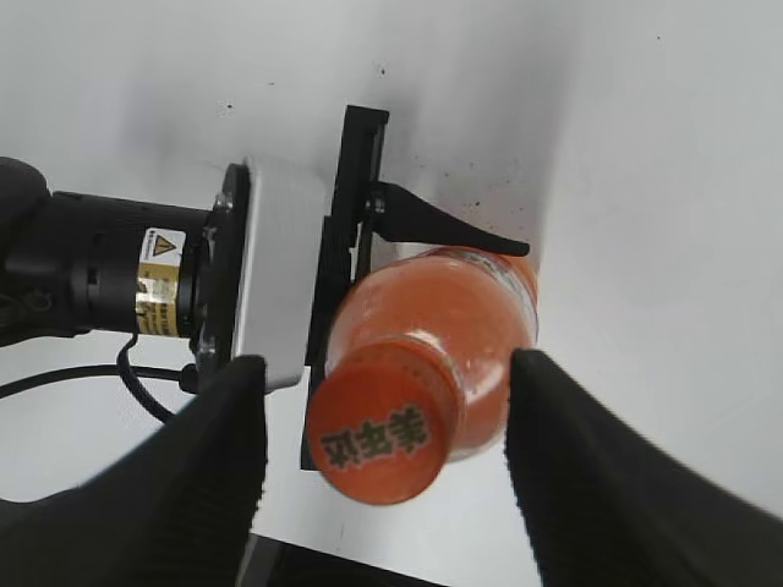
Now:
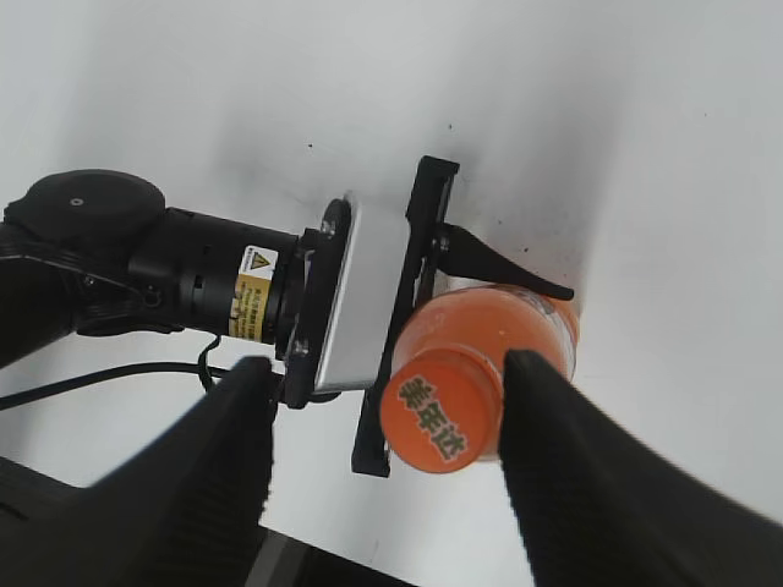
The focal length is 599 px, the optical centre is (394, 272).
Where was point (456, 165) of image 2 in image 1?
[386, 114]
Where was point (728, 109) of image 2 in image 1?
[683, 28]
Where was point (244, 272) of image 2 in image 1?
[145, 259]
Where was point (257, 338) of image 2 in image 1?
[173, 333]
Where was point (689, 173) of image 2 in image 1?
[645, 103]
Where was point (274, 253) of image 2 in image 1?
[180, 234]
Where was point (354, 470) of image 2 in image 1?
[302, 467]
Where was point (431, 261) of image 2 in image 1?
[367, 226]
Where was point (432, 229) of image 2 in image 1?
[365, 189]
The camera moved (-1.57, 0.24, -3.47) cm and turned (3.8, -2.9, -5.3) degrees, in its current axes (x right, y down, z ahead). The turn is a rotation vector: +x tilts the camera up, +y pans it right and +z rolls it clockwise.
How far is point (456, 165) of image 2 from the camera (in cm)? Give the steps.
In image 1: (386, 114)
Lens distortion: small
Corrected for the turn = (386, 114) rotated by (-3.8, 2.9, 5.3) degrees = (429, 157)
Parallax in x = 429 - 456 = -27 px
Pixels from centre = 429 - 394 = 35 px
Depth = (focal length * move right - pixels from centre * move ahead) / parallax = (599 * (-1.57) - 35 * (-3.47)) / (-27) = (-940.43 - (-121.45)) / (-27) = -818.98 / (-27) = 30.3 cm
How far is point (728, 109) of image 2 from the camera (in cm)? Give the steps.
In image 1: (683, 28)
Lens distortion: small
Corrected for the turn = (683, 28) rotated by (-3.8, 2.9, 5.3) degrees = (734, 96)
Parallax in y = 96 - 109 = -13 px
Pixels from centre = 96 - 272 = -176 px
Depth = (focal length * move down - pixels from centre * move ahead) / parallax = (599 * 0.24 - (-176) * (-3.47)) / (-13) = (143.76 - 610.72) / (-13) = -466.96 / (-13) = 35.9 cm
